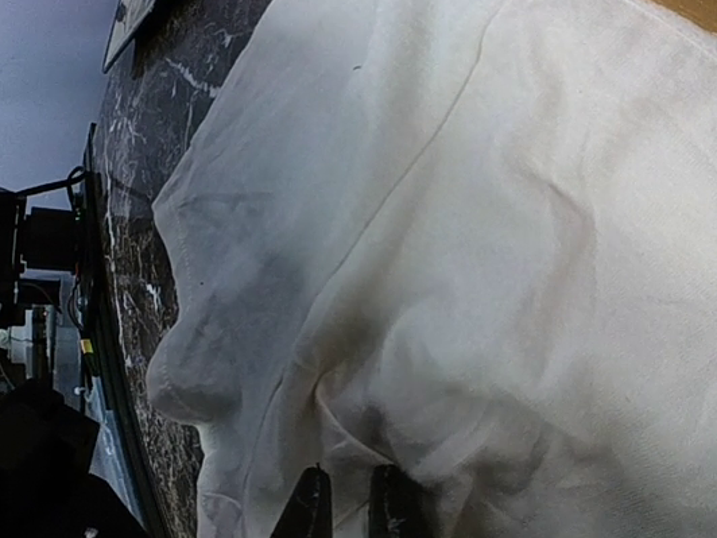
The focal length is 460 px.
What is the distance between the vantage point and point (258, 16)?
0.164 meters

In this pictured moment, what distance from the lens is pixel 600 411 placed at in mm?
61

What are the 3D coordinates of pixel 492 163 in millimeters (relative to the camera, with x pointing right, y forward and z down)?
(24, 81, -19)

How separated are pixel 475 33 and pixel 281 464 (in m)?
0.116

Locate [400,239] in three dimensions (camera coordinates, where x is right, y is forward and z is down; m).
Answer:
(0.009, 0.097, -0.006)

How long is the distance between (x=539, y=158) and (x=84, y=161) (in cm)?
64.9

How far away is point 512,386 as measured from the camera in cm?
7.3

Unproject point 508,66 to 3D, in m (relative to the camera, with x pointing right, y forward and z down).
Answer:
(0.028, 0.079, -0.038)

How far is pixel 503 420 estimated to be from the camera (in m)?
0.074

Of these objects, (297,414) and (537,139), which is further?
(297,414)

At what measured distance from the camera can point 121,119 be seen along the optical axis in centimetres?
35.8

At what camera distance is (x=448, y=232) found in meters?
0.088

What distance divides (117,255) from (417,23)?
0.292m

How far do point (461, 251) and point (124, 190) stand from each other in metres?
0.303

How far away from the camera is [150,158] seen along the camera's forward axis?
262 mm

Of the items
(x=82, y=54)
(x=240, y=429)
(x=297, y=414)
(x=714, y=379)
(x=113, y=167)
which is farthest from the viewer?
(x=82, y=54)

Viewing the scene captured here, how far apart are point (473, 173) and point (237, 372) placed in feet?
0.320

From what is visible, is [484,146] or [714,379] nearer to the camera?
[714,379]

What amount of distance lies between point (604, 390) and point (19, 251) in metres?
0.458

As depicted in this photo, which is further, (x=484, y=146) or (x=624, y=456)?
(x=484, y=146)

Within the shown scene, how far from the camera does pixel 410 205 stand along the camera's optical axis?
95 millimetres

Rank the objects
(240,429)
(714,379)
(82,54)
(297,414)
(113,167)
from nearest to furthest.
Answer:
(714,379)
(297,414)
(240,429)
(113,167)
(82,54)

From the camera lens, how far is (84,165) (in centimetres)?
54.1
